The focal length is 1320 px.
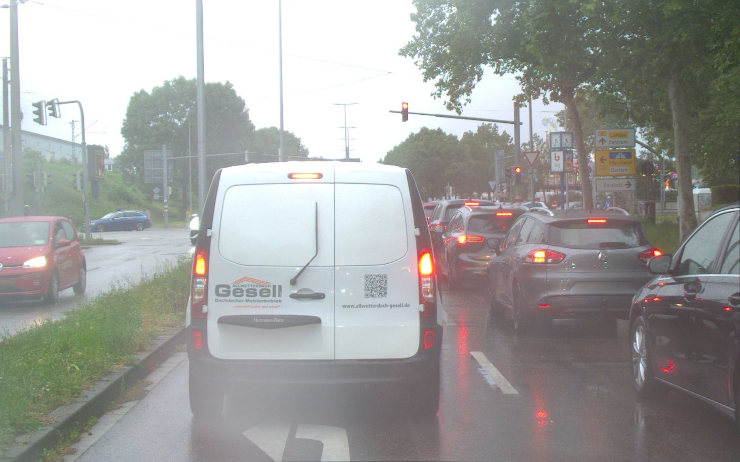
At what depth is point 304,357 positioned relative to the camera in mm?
8634

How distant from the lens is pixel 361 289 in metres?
8.69

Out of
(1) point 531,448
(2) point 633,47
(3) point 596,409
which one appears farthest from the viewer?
(2) point 633,47

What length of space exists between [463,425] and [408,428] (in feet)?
1.19

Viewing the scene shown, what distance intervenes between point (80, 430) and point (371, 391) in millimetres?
1871

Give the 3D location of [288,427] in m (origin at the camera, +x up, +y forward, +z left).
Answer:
(-1.32, 8.74, 0.52)

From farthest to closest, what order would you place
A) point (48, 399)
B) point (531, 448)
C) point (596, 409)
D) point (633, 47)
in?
1. point (633, 47)
2. point (596, 409)
3. point (48, 399)
4. point (531, 448)

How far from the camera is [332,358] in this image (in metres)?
8.69

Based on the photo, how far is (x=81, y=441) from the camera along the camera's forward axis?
8242mm

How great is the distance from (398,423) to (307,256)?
1.25 meters

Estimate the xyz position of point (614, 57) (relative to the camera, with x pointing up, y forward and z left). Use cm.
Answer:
(528, 4148, -778)

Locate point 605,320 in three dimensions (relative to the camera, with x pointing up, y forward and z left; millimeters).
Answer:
(-1028, 14542, -2618)

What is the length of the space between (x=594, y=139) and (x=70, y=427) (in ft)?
145

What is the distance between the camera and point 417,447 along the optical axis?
28.1ft

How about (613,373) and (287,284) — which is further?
(613,373)

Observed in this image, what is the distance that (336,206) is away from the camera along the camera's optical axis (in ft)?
28.6

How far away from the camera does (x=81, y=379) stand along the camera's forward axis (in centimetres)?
992

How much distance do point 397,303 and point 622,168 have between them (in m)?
39.0

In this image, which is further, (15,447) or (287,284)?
(287,284)

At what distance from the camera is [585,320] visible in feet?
50.7

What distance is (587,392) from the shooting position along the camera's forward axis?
14.5 metres

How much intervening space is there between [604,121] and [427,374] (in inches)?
1541

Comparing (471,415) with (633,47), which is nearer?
(471,415)
